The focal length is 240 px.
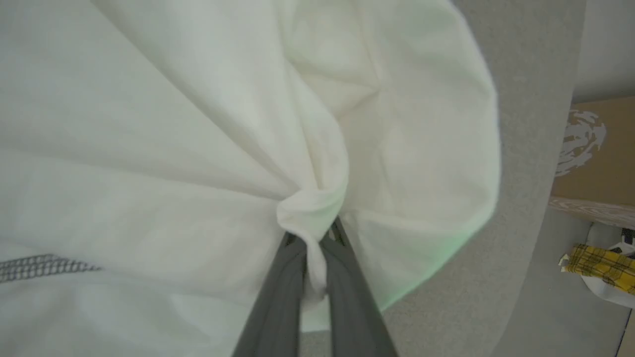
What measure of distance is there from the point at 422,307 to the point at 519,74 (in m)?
0.173

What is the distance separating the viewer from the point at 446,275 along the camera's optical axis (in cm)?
16.7

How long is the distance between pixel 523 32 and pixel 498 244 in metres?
0.149

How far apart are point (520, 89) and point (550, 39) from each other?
0.057m

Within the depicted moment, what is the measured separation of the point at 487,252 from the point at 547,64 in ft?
0.481

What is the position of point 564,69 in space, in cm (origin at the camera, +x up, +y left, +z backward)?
(9.9, -19.2, -18.1)

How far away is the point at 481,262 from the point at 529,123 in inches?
4.13

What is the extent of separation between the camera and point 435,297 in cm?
16.9

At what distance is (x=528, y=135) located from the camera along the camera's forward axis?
0.557 feet

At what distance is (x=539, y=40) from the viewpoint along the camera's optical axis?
6.63 inches

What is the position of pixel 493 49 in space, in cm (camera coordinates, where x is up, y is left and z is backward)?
(9.4, -11.2, -15.2)

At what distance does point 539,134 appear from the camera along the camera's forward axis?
0.572 feet

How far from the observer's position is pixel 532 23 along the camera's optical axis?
0.541ft

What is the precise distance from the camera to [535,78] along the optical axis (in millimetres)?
168

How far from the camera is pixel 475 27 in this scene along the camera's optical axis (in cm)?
14.6

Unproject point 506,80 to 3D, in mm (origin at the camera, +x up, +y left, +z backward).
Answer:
(77, -124, -158)

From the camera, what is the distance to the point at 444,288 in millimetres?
169

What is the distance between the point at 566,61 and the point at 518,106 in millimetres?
76
